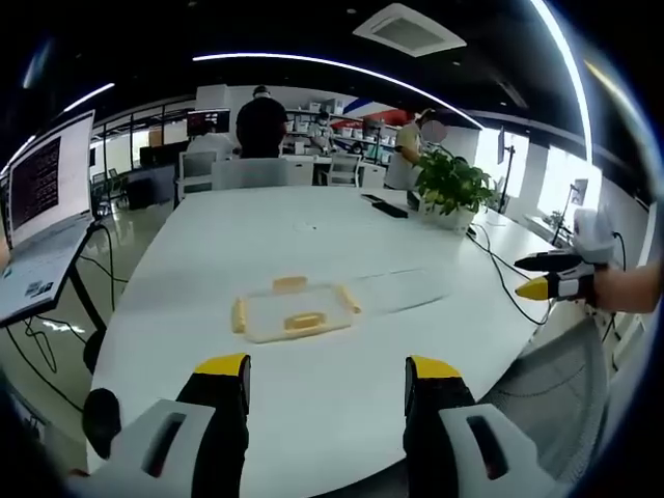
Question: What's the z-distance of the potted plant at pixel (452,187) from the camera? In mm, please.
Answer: ~710 mm.

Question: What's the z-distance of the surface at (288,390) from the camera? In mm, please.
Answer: ~223 mm.

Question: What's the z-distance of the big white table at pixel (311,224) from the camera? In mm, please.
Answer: ~676 mm.

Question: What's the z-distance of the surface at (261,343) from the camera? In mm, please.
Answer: ~279 mm.

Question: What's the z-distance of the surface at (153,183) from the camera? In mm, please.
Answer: ~3183 mm.

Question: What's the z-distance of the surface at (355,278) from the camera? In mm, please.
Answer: ~445 mm.

